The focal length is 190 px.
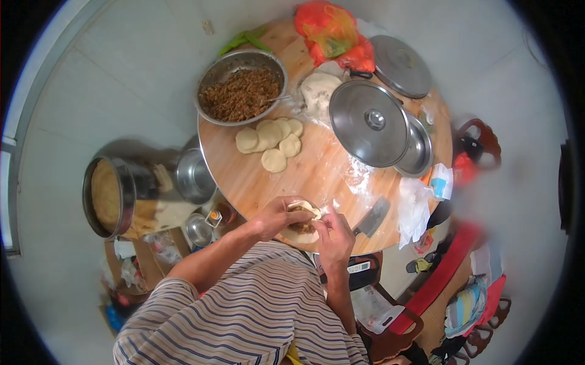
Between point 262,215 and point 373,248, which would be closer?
point 262,215

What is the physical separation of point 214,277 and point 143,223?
2.079 ft

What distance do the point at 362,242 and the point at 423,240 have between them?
863 millimetres

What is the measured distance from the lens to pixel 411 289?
4.262 feet

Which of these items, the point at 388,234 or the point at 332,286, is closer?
the point at 332,286

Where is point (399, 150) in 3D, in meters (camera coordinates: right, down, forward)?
(0.457, -0.144, 0.648)

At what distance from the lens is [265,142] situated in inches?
27.41

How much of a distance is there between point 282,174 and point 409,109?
2.399 feet

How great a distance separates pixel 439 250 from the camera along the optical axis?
135.8 cm

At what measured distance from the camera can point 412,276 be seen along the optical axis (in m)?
1.340

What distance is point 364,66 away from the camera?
701 millimetres

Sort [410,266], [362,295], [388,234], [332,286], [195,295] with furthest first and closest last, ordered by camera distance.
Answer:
1. [410,266]
2. [362,295]
3. [388,234]
4. [332,286]
5. [195,295]

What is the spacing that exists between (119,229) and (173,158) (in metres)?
0.671

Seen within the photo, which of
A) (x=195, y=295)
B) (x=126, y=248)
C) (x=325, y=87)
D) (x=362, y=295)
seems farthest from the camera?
(x=126, y=248)

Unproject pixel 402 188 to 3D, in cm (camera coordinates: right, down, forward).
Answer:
(49.4, 0.7, 68.8)

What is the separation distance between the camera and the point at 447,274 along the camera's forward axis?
1047 millimetres

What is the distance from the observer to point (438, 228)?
1.261 metres

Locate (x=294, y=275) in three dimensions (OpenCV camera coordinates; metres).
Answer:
(0.018, 0.206, 0.397)

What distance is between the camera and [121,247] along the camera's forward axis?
1.019 meters

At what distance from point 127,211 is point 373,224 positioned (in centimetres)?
105.8

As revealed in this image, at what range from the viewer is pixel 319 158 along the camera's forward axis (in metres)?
0.713

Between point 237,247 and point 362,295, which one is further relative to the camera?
point 362,295

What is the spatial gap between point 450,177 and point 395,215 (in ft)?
1.115
